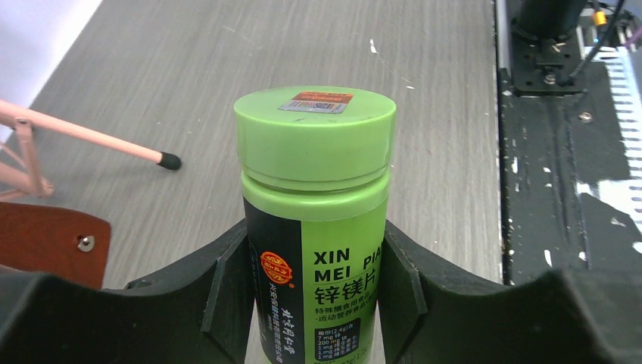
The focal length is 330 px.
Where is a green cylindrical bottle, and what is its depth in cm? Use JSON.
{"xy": [315, 130], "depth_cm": 8.0}
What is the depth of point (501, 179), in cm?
32.9
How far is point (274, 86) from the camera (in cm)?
44.8
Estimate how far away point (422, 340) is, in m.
0.077
